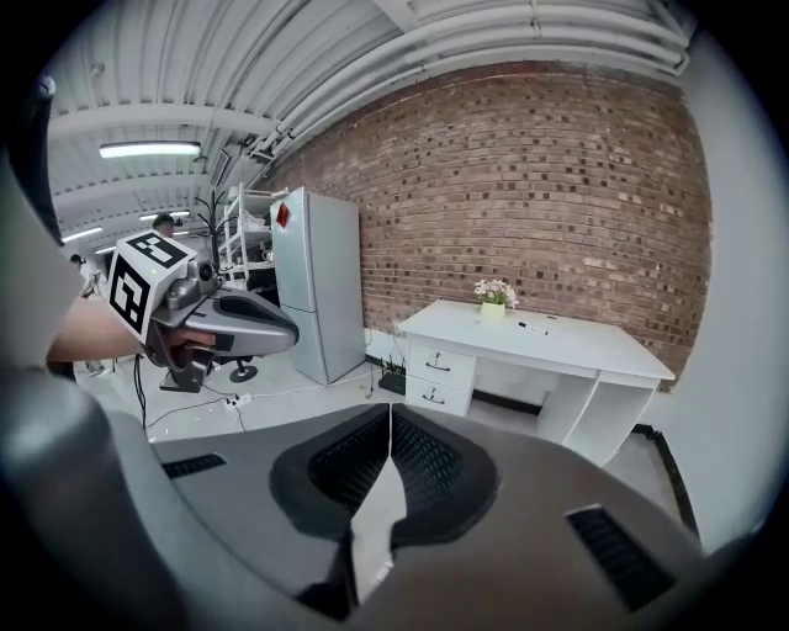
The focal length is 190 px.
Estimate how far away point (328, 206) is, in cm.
125.7
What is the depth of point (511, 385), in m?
1.155
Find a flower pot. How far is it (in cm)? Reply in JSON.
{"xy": [491, 312], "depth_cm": 92.9}
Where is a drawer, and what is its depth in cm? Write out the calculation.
Location: (432, 365)
Edge pixels: (410, 360), (472, 374)
Apparent size = √((472 - 410)² + (374 - 360)²) = 64 px
Actual size ≈ 31.3 cm
Depth = focal length · actual size / apparent size = 190 · 31.3 / 64 = 92.9 cm
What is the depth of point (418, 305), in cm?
152.7
